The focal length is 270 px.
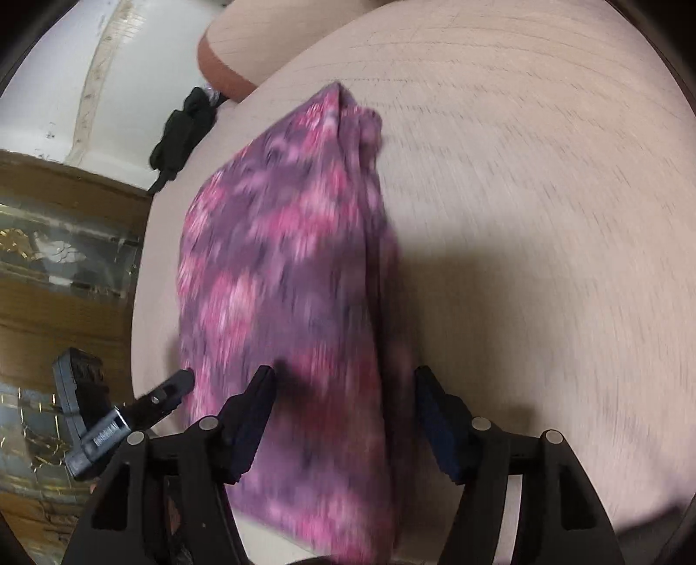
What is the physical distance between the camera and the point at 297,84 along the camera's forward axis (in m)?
0.274

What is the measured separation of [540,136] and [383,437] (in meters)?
0.169

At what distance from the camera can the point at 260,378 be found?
0.344ft

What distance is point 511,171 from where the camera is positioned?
0.103 m

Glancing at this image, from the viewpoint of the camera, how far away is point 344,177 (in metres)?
0.124

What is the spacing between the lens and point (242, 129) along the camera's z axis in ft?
1.128

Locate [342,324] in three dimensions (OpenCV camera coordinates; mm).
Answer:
(-1, 10, 108)

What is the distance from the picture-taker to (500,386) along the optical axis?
9.3 cm

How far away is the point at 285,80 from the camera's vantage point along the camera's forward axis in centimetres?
30.9

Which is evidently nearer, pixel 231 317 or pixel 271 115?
pixel 231 317

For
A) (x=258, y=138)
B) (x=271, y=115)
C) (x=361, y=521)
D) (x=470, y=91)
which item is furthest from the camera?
(x=271, y=115)

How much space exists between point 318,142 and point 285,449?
16.7 cm

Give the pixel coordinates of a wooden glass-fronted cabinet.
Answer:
[57, 270]

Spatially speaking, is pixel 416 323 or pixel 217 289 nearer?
pixel 416 323

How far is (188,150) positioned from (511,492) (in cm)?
75.7

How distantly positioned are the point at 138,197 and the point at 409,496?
4.715 feet

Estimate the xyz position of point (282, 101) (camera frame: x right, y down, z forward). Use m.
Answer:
(-0.085, -0.270, 0.282)

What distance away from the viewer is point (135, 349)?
1.816 ft
